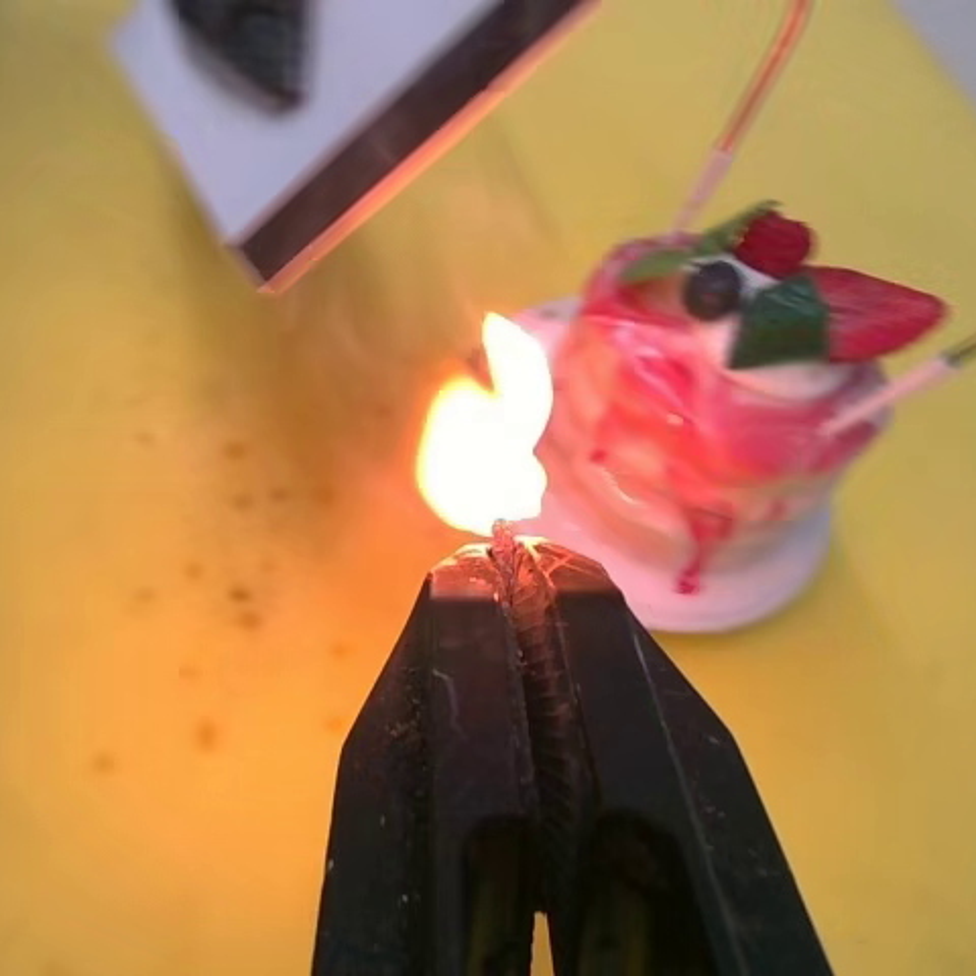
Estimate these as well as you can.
Any idea how wide the cake is? (in cm)

8.0 centimeters

